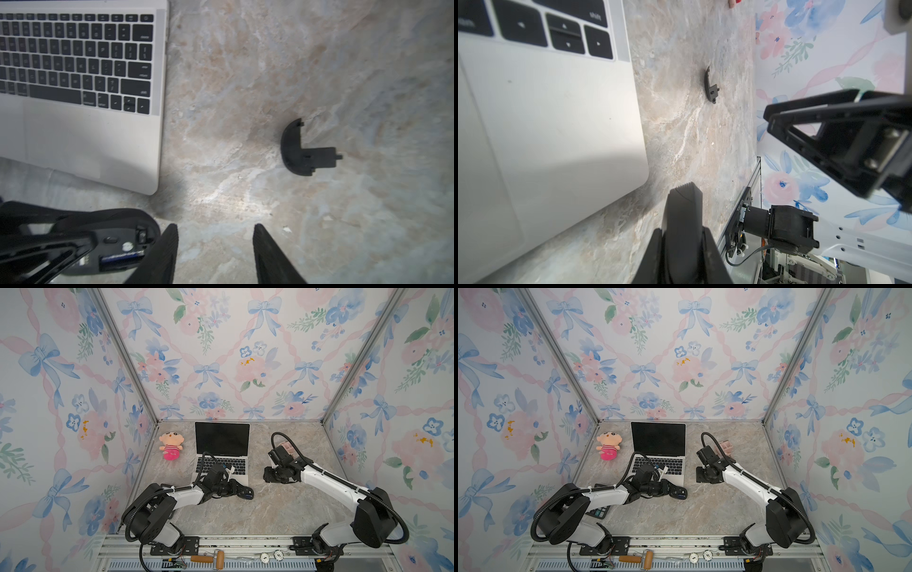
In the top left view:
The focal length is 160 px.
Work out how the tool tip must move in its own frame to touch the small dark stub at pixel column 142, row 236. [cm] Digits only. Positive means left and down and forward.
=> +7.7, +6.5, +4.2
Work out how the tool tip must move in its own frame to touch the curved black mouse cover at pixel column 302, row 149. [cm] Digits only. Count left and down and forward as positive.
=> -8.9, -0.6, +8.5
